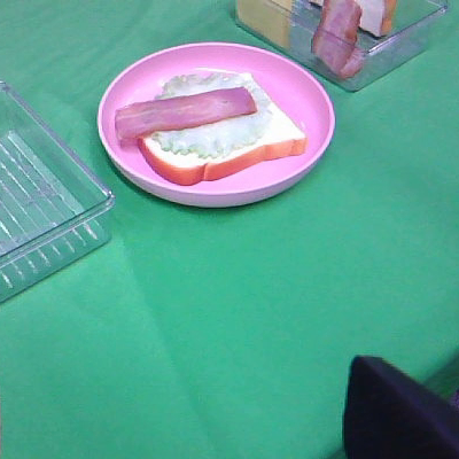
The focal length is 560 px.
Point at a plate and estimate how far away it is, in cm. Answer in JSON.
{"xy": [289, 85], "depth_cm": 54.9}
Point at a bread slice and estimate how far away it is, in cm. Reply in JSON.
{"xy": [281, 140], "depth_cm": 49.5}
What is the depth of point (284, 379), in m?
0.38
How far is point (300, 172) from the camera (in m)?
0.47
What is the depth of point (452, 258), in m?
0.44
